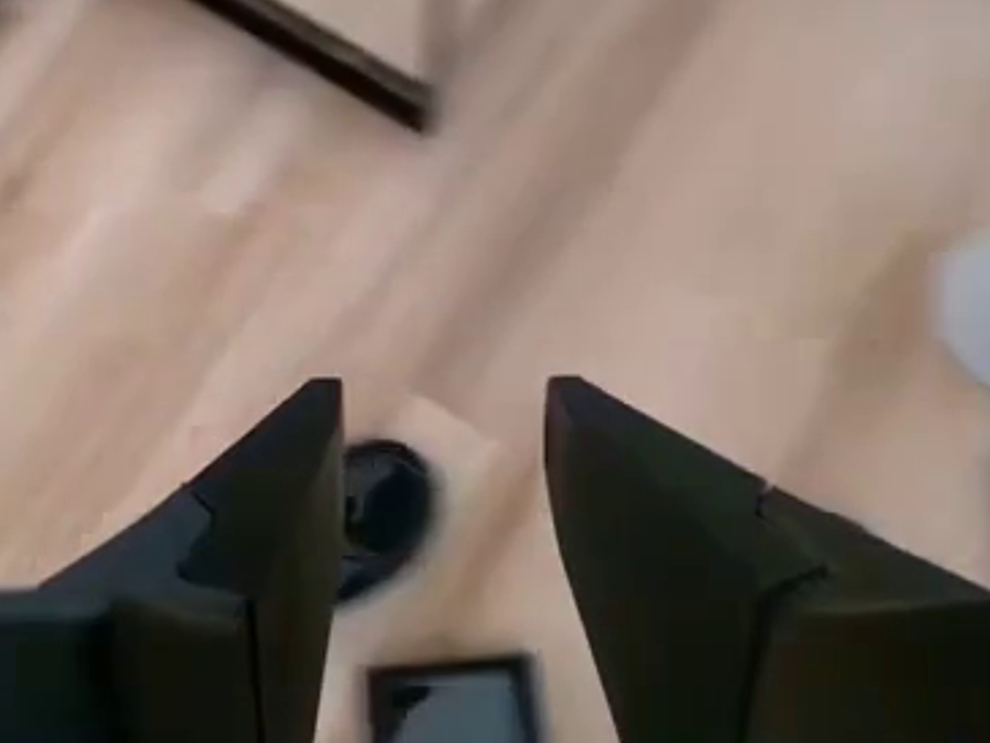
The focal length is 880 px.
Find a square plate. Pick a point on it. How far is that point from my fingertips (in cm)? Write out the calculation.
Where the fingertips would meet: pixel (451, 425), depth ~ 11.0 cm
Square plate: pixel (443, 706), depth ~ 30.6 cm
Ahead = object depth - fingertip depth = 30.6 - 11.0 = 19.6 cm
Right of the fingertips ~ 1.6 cm
Down from the fingertips ~ 13.3 cm
Distance = sqrt(ahead**2 + right**2 + down**2) = sqrt(19.6**2 + 1.6**2 + 13.3**2) = 23.7 cm
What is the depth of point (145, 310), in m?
0.36
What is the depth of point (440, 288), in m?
0.35
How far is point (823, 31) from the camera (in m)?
0.37
